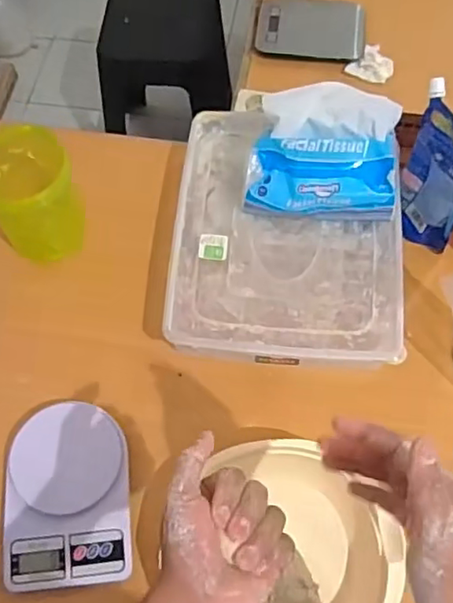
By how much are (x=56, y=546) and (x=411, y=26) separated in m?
0.990

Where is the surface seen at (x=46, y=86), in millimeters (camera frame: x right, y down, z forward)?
(-584, -694, 1966)

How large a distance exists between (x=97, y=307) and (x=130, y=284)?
0.054 m

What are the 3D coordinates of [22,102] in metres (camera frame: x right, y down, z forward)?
(-0.646, -0.629, 1.920)

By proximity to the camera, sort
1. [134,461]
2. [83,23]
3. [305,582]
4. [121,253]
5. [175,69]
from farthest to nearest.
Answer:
1. [83,23]
2. [175,69]
3. [121,253]
4. [134,461]
5. [305,582]

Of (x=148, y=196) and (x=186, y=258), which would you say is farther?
(x=148, y=196)

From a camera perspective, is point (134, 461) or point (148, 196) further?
point (148, 196)

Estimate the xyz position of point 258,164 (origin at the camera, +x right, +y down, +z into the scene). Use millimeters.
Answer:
(39, -167, 748)

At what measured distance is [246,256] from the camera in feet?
2.493

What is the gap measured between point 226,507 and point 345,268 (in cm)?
41.9

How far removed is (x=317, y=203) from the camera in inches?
29.17

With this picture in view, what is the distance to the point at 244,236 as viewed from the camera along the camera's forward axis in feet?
2.548

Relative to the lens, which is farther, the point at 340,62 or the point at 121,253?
the point at 340,62

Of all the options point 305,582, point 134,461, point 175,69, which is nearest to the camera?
point 305,582

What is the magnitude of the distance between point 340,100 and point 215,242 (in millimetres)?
232

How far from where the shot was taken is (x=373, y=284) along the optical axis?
29.36 inches

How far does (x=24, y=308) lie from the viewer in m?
0.779

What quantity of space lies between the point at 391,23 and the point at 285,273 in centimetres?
59.2

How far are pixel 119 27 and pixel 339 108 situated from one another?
0.886m

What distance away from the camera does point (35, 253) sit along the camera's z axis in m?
0.786

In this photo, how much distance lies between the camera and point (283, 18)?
1.016 meters

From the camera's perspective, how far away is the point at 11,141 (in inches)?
30.56

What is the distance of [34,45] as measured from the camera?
197.1 cm
